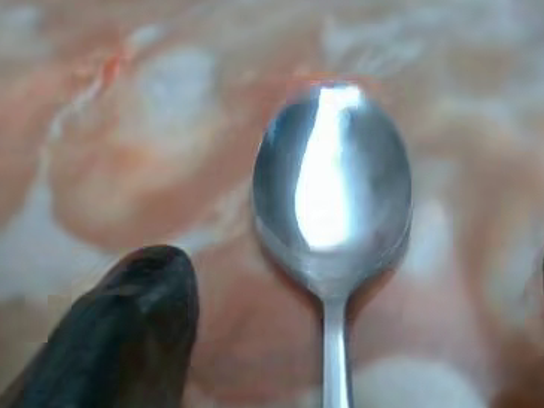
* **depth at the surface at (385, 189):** 0.142 m.
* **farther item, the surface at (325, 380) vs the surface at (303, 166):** The surface at (303, 166).
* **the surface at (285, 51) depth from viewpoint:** 0.222 m.
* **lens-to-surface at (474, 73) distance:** 0.198 m.
